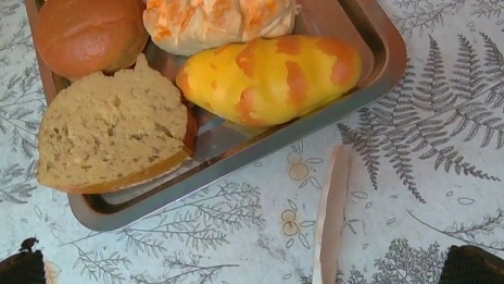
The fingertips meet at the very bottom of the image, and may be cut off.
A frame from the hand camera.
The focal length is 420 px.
Check whether the brown tray @ x=381, y=49 sits less than 50 cm away from the jaw tips.
yes

